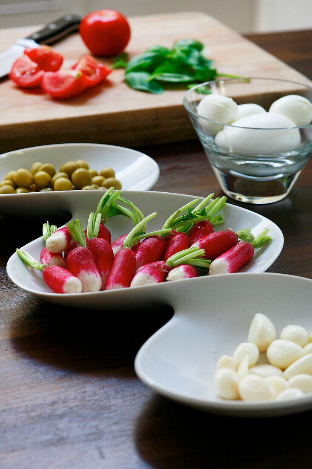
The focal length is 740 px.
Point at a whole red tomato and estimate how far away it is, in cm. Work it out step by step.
Location: (105, 32)
Edge pixels: (80, 24), (128, 40)
Size in the image = √((128 − 80)² + (40 − 24)²) = 51 px
True size ≈ 7.8 cm
Depth = focal length × true size / size in the image = 740 × 7.8 / 51 = 113.2 cm
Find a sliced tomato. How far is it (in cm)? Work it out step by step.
Location: (64, 83)
Edge pixels: (41, 84), (85, 82)
Size in the image = √((85 − 41)² + (84 − 82)²) = 44 px
True size ≈ 6.0 cm
Depth = focal length × true size / size in the image = 740 × 6.0 / 44 = 100.9 cm
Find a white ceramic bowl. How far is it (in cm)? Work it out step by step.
Location: (124, 226)
Edge pixels: (6, 269), (276, 226)
Size in the image = √((276 − 6)² + (269 − 226)²) = 273 px
True size ≈ 25.3 cm
Depth = focal length × true size / size in the image = 740 × 25.3 / 273 = 68.6 cm
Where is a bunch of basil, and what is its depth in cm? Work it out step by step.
Location: (167, 67)
Edge pixels: (113, 68), (232, 75)
Size in the image = √((232 − 113)² + (75 − 68)²) = 119 px
True size ≈ 16.9 cm
Depth = focal length × true size / size in the image = 740 × 16.9 / 119 = 105.1 cm
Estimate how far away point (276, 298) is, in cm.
62.1
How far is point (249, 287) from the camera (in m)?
0.625
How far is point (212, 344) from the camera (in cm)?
61.0
